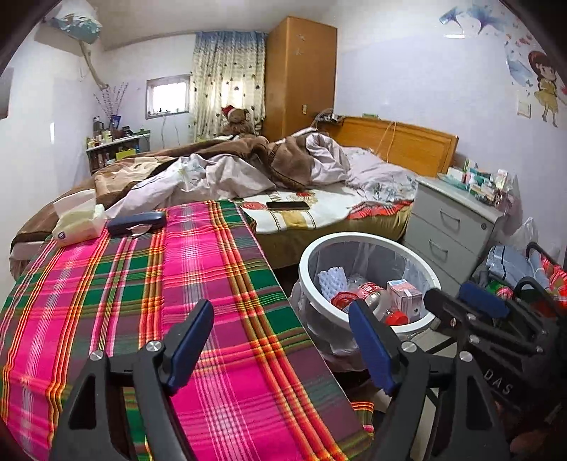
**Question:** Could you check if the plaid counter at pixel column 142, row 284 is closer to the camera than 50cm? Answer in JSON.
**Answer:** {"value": true}

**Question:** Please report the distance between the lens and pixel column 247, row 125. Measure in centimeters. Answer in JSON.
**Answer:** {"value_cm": 232}

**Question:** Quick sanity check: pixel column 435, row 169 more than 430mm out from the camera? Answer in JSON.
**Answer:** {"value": true}

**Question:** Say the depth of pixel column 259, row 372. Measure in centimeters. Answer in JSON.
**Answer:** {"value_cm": 19}

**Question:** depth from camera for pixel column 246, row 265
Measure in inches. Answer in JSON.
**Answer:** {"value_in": 13}

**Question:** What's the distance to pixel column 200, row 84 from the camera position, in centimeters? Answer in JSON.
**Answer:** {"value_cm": 191}

